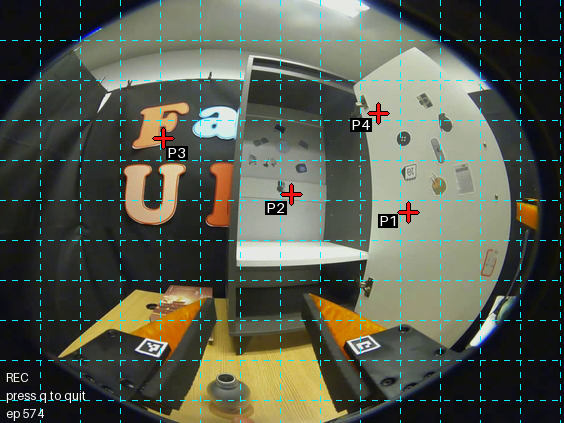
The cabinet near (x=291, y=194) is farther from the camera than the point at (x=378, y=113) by 27 centimeters.
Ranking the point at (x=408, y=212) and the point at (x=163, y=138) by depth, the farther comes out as the point at (x=163, y=138).
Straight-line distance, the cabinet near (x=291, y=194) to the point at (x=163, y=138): 67 centimeters.
